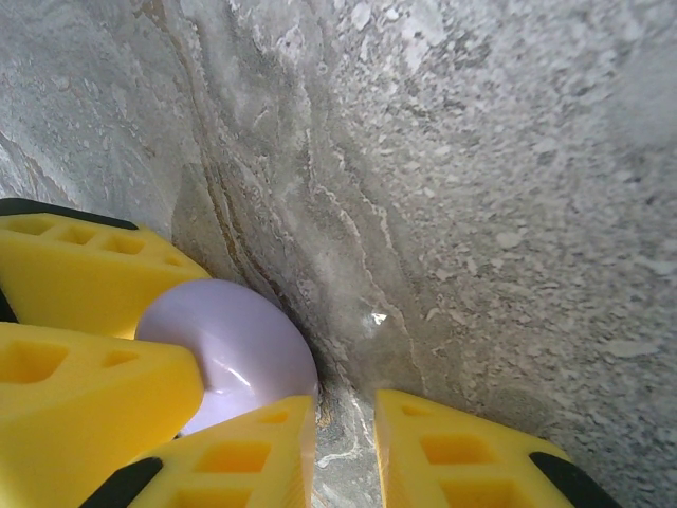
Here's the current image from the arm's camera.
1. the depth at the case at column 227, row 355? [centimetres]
Maybe 8.6 cm.
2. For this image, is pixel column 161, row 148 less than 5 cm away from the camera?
No.
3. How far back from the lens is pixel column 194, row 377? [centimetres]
About 8.5 cm from the camera.
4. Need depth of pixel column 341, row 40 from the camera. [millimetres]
Close to 75 mm.
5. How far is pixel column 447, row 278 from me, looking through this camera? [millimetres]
It's about 75 mm away.
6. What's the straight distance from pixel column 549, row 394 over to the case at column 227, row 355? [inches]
About 2.4 in, straight-line.
